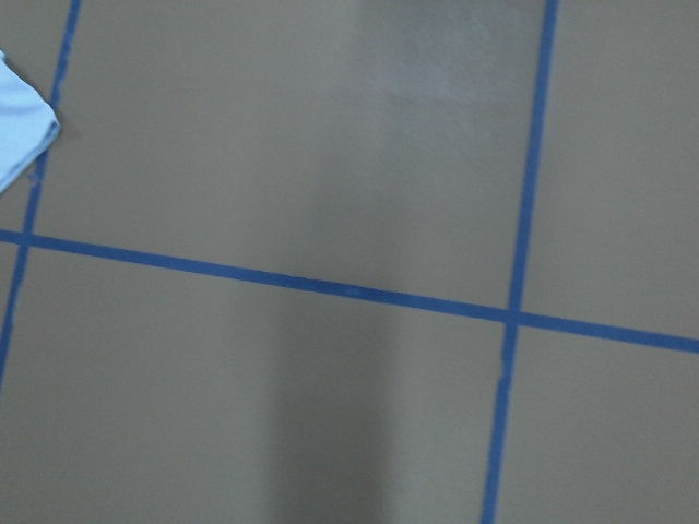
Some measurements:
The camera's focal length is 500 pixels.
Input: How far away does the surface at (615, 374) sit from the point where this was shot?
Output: roughly 36.9 cm
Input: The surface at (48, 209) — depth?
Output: roughly 42.4 cm
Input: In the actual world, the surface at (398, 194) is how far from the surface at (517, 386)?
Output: roughly 17.1 cm
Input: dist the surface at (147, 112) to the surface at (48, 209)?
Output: roughly 11.6 cm
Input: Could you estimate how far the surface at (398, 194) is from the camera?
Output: roughly 39.6 cm
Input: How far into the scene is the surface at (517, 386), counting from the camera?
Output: roughly 37.5 cm
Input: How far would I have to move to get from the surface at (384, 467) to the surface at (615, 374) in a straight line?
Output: roughly 18.3 cm
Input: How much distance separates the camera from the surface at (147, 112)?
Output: roughly 42.3 cm
